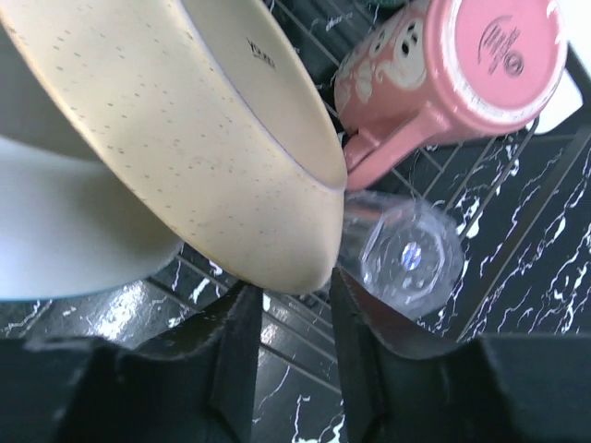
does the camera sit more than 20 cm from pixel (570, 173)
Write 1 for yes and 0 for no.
1
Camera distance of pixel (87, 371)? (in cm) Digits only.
3.2
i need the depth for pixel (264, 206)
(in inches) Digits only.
4.3
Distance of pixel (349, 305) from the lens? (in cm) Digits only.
9.9
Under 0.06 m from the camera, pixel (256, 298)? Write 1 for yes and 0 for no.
0
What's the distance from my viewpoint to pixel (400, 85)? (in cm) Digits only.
17.9
